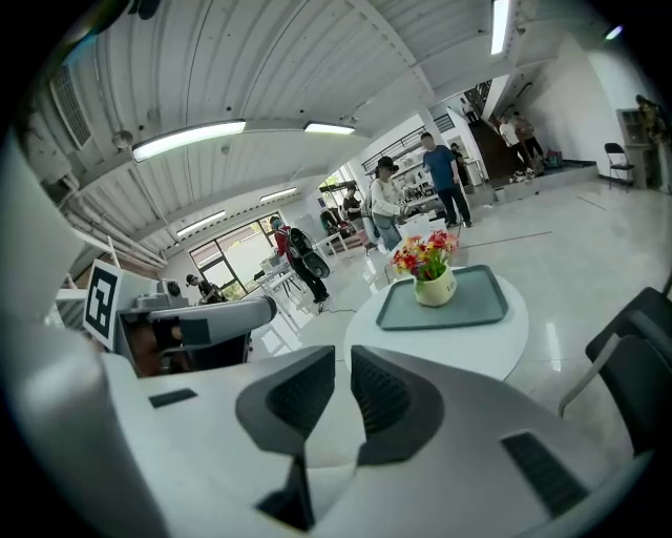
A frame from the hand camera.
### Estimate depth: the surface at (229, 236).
4.31 metres.

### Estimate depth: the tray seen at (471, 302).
0.33 metres.

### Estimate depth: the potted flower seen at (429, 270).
0.38 metres.

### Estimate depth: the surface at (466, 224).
2.25 metres.

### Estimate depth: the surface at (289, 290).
3.73 metres.

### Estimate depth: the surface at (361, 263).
3.20 metres.

